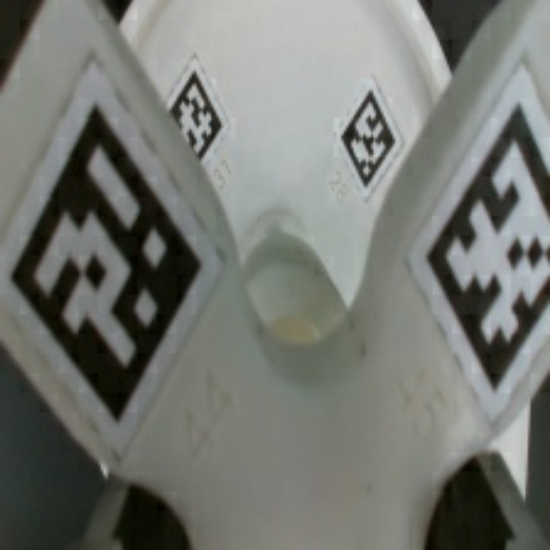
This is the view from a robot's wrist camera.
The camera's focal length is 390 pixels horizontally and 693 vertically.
Operator: the depth at the spot at pixel (209, 60)?
Robot: 8 inches.
Operator: the depth at the spot at pixel (234, 197)?
Robot: 8 inches.
Operator: the depth at the spot at pixel (428, 42)?
Robot: 7 inches.
Operator: the depth at the spot at pixel (192, 60)?
Robot: 8 inches.
